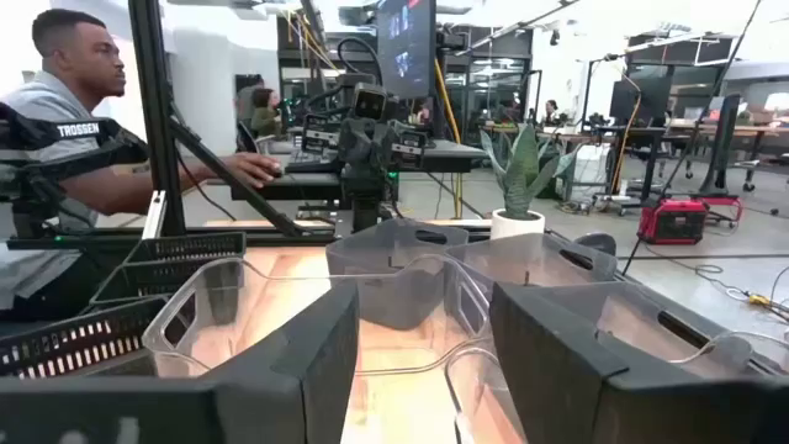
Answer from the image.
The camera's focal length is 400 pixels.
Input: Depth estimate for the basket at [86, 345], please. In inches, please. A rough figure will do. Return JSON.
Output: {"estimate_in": 16}
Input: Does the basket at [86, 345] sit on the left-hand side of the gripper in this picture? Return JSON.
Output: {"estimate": true}
